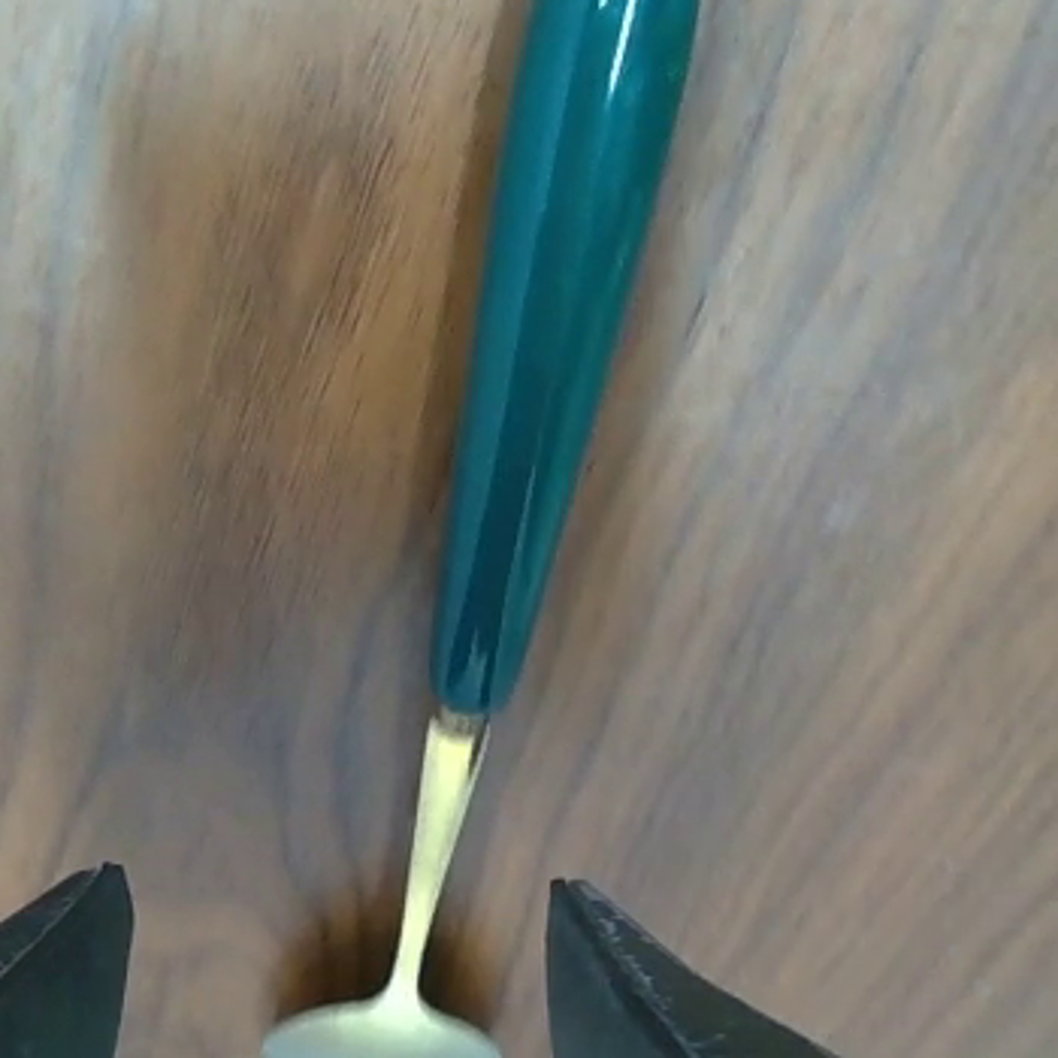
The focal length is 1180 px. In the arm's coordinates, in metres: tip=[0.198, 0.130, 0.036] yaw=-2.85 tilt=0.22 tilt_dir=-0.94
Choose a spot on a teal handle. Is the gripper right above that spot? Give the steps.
Teal handle: pixel (606, 52)
Going straight down, the gripper lands at: (354, 772)
Gap right in the picture ≈ 0.024 m
Gap up in the picture ≈ 0.093 m
Picture right, in the arm's axes = (cos(yaw), sin(yaw)) = (cos(-2.85), sin(-2.85)) = (-0.958, -0.287)
Picture up, in the arm's axes = (-sin(yaw), cos(yaw)) = (0.287, -0.958)
Move = gap right * picture right + gap up * picture up = 0.024 * (-0.958, -0.287) + 0.093 * (0.287, -0.958) = (0.004, -0.096) m
Goal = tip + move = (0.198, 0.130) + (0.004, -0.096) = (0.202, 0.034) m
Distance to move = sqrt(0.004^2 + (-0.096)^2) = 0.096 m
Lined up (within 0.02 m)? 0.096 >= 0.02, so no
